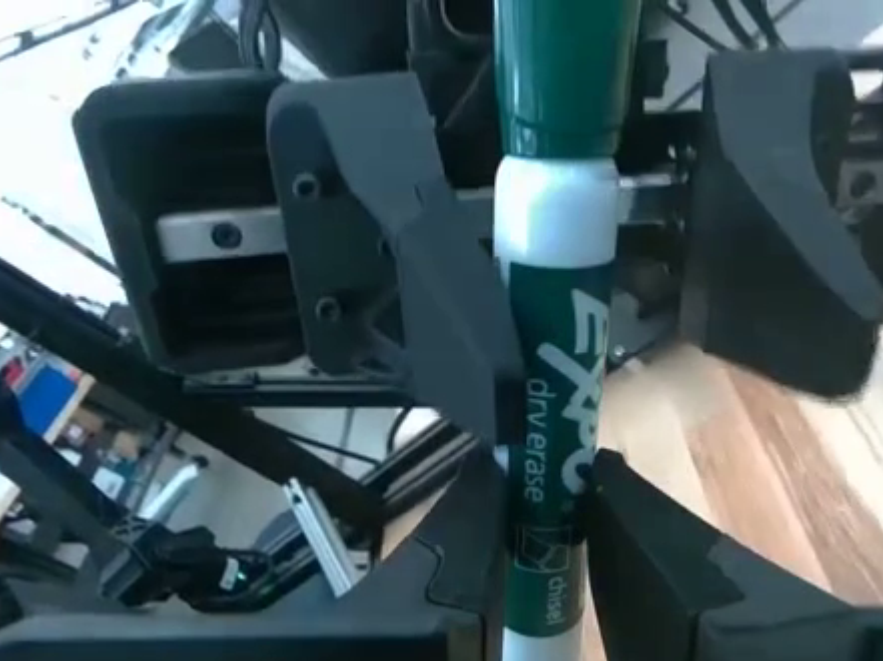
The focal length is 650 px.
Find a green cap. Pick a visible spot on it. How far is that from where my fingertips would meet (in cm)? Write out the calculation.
Where the fingertips would meet: at (544, 475), depth ≈ 10.9 cm
Green cap: at (565, 39), depth ≈ 7.0 cm
Ahead = object depth - fingertip depth = 7.0 - 10.9 = -3.9 cm
Right of the fingertips ≈ -0.1 cm
Down from the fingertips ≈ -5.4 cm
Total distance = sqrt(ahead^2 + right^2 + down^2) = sqrt((-3.9)^2 + (-0.1)^2 + (-5.4)^2) = 6.7 cm
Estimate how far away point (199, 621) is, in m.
0.036
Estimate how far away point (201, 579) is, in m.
0.727
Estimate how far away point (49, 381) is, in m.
3.254
